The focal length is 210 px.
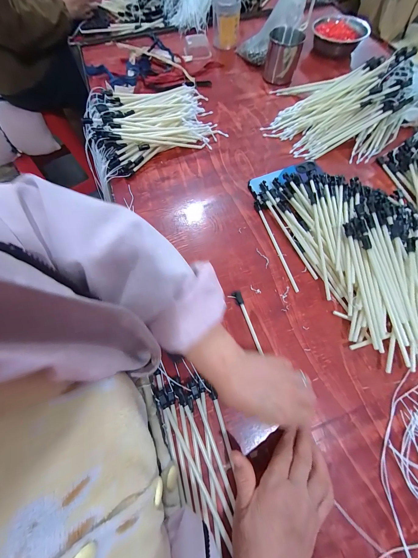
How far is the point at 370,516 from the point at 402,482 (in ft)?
0.193

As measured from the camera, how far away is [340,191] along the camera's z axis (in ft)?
1.313

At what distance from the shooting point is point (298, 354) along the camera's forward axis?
12.83 inches

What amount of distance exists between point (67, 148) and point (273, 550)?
1511 mm

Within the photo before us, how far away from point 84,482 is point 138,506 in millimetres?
54

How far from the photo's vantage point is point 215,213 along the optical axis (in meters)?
0.435

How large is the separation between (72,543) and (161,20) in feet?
4.022

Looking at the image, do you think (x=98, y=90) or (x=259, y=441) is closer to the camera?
(x=259, y=441)

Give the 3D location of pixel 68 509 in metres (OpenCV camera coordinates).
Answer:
(-0.090, 0.148, 0.134)

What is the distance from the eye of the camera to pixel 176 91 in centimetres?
53.1

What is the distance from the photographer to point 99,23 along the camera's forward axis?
2.362ft

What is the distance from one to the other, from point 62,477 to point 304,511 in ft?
0.794

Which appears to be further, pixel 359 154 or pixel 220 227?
pixel 359 154

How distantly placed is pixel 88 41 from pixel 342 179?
100.1cm

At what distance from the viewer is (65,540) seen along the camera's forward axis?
0.414 ft

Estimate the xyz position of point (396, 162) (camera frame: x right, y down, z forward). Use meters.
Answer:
(0.415, -0.259, 0.464)

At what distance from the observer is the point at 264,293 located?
36.2 centimetres

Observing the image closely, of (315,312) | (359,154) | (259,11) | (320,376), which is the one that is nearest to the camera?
(320,376)

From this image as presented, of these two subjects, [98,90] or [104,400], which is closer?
[104,400]

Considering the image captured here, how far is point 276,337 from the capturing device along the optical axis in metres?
0.336

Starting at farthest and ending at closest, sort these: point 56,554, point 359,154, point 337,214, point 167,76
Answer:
1. point 167,76
2. point 359,154
3. point 337,214
4. point 56,554

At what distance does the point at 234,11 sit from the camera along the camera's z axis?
0.625 metres

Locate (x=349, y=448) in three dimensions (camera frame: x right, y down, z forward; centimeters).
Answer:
(18.9, 22.7, 28.0)
